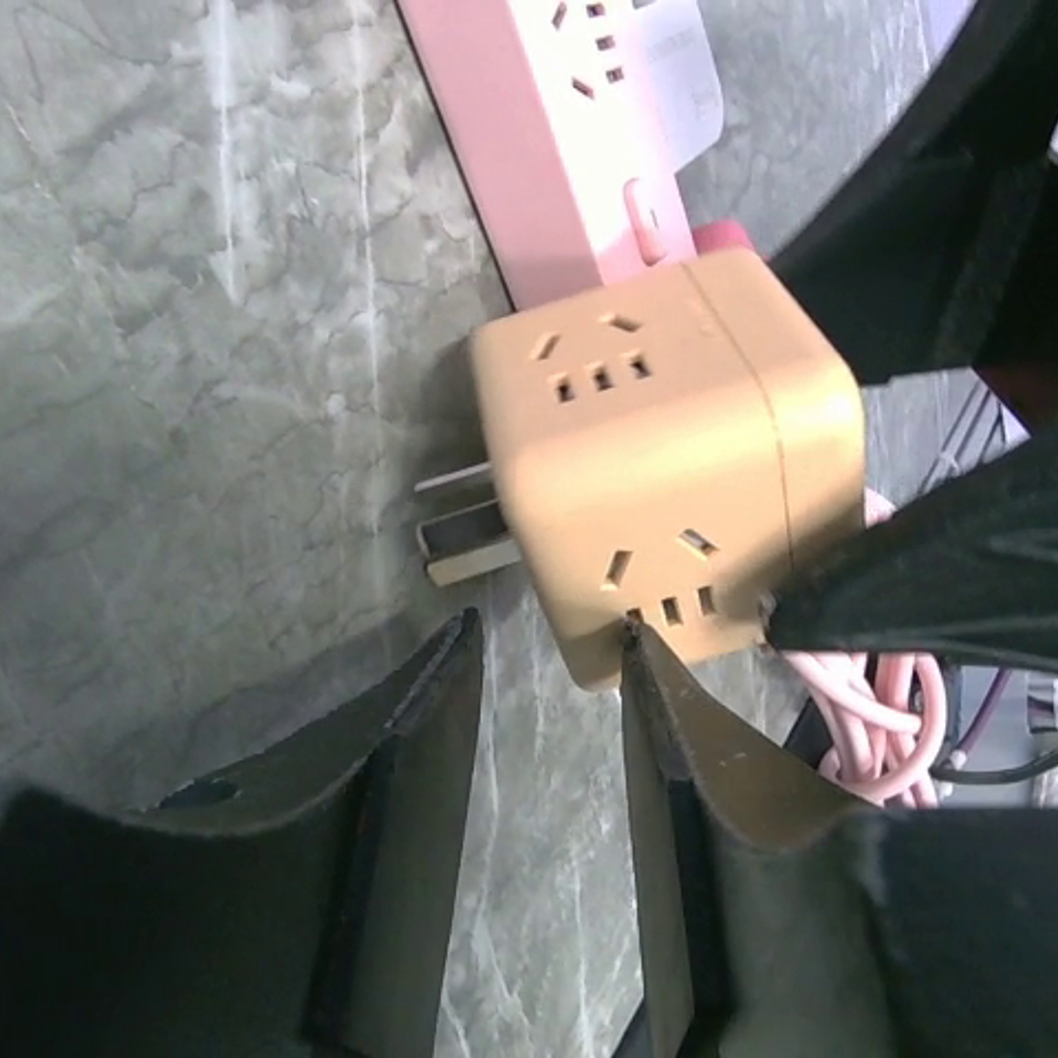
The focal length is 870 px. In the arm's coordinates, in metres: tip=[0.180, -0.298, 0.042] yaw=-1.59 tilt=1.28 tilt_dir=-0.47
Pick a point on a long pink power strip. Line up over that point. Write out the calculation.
Long pink power strip: pixel (534, 78)
Where the gripper would land: (549, 637)
Gap right in the image ≈ -0.008 m
Gap up in the image ≈ 0.103 m
Image right, in the arm's axes = (cos(yaw), sin(yaw)) = (cos(-1.59), sin(-1.59)) = (-0.019, -1.000)
Image up, in the arm's axes = (-sin(yaw), cos(yaw)) = (1.000, -0.019)
Move = gap right × image right + gap up × image up = -0.008 × (-0.019, -1.000) + 0.103 × (1.000, -0.019) = (0.103, 0.006) m
Target = tip + move = (0.180, -0.298) + (0.103, 0.006) = (0.283, -0.292) m
Length of the move = √(0.103² + 0.006²) = 0.103 m
Lined up before moving (within 0.02 m)? 0.103 ≥ 0.02, so no
